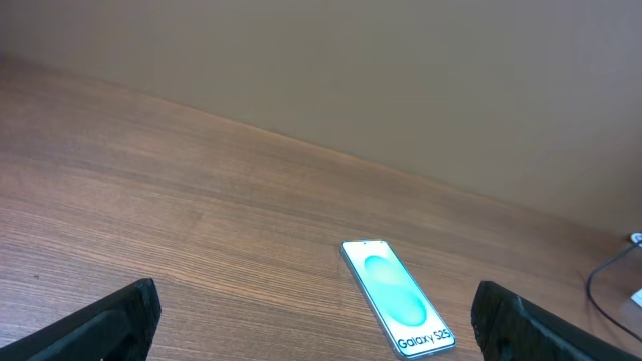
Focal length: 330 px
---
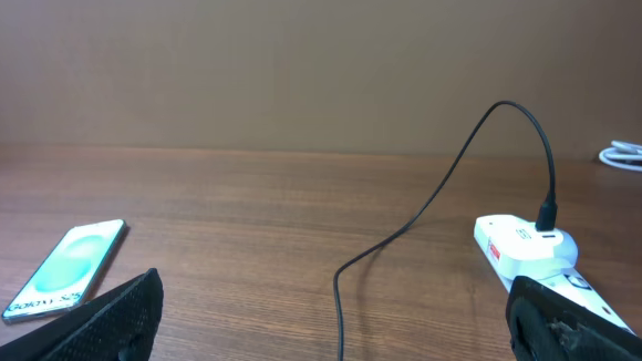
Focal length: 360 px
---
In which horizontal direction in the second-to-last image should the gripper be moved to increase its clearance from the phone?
left
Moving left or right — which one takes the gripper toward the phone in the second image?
left
